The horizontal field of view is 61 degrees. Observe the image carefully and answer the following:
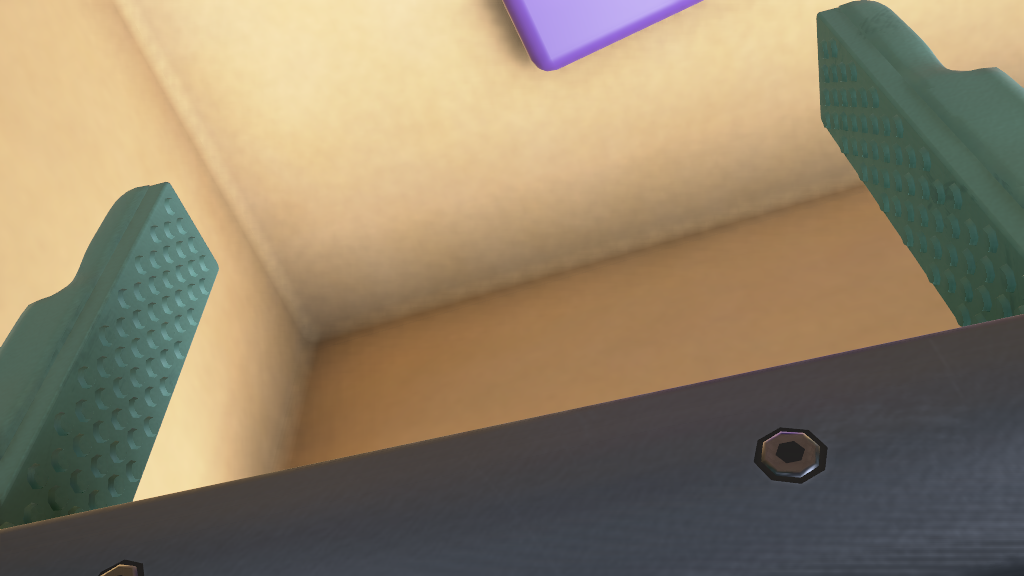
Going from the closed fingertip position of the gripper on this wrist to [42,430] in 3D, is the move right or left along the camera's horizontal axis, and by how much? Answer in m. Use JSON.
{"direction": "left", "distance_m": 0.054}

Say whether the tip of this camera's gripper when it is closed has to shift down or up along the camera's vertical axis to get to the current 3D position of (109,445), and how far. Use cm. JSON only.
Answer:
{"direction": "down", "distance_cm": 4.5}

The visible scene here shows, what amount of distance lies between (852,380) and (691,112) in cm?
31.2

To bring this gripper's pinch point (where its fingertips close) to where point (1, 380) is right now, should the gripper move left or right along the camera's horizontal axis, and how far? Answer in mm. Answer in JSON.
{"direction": "left", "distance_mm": 64}

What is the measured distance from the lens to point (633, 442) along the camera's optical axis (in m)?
0.064

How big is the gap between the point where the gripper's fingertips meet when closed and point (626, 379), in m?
0.189

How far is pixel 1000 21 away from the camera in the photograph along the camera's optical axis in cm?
34.6

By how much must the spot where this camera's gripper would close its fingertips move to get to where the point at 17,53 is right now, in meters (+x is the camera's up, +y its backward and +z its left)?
(0.044, -0.104, 0.141)

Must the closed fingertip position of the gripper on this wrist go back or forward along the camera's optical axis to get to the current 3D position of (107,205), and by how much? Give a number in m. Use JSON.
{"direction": "forward", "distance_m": 0.127}

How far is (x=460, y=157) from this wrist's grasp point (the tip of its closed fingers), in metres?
0.219

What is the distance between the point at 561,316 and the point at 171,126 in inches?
6.78

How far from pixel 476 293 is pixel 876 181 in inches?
11.18

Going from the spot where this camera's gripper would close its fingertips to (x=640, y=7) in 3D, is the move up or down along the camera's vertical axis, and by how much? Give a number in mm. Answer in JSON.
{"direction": "up", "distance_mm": 78}

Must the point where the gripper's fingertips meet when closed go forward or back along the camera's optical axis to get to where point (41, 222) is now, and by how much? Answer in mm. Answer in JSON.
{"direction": "forward", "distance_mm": 93}

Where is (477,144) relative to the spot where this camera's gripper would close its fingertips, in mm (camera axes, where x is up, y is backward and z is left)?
(36, -213, 11)

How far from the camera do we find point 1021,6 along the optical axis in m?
0.343

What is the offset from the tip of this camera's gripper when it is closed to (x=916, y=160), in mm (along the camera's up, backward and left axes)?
(-8, 44, -53)

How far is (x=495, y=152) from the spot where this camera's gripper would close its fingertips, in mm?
218

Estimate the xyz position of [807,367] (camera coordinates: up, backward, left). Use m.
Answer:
(-0.006, -0.065, -0.022)

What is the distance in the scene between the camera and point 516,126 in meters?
0.360
